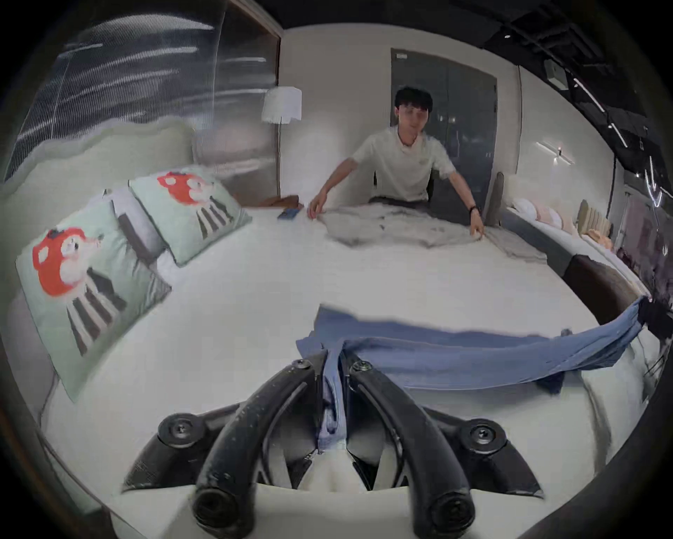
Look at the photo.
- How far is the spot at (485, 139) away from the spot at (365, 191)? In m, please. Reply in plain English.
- The distance is about 1.80 meters.
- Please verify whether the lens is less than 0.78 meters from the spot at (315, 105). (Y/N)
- N.
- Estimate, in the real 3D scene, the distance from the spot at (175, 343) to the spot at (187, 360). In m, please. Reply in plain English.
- Around 0.05 meters.
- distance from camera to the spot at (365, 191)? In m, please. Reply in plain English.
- It's 2.24 meters away.
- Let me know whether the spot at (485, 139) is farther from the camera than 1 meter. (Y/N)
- Y.
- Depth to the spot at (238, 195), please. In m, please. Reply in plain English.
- I'd say 1.57 meters.
